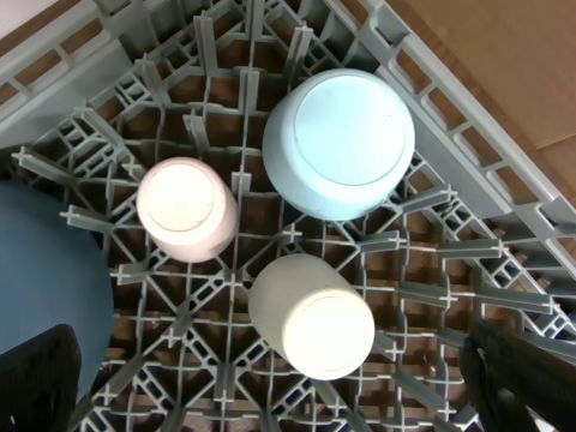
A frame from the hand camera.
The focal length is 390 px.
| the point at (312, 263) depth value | 28.5cm. |
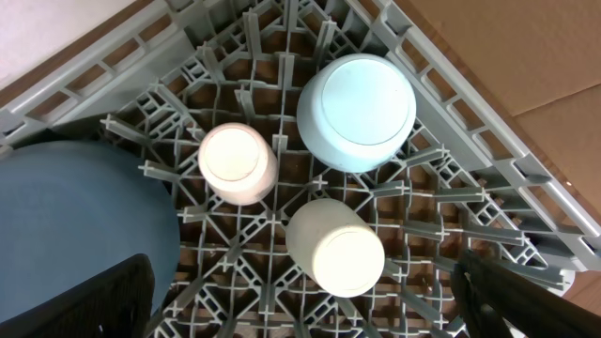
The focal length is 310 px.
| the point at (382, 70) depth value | 27.8cm. |
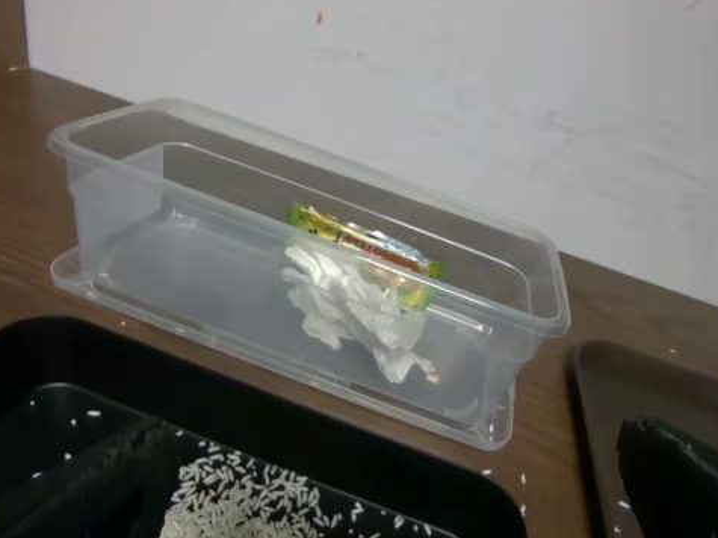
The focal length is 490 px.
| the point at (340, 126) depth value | 58.8cm. |
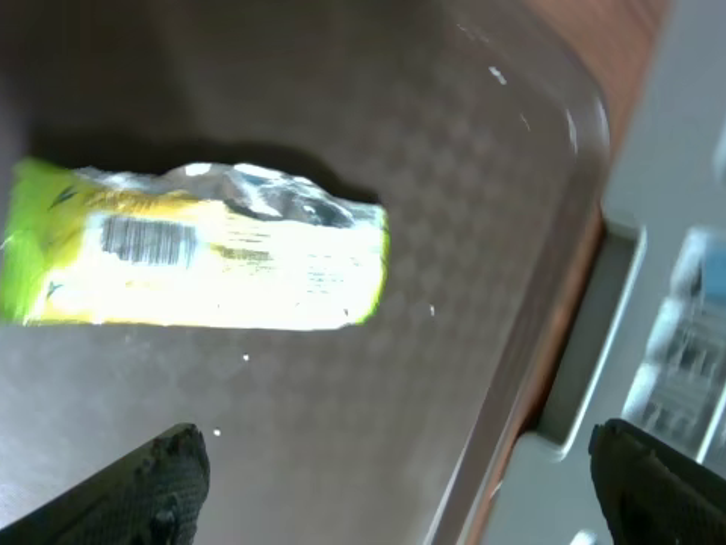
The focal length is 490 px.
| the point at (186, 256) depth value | 15.3cm. |
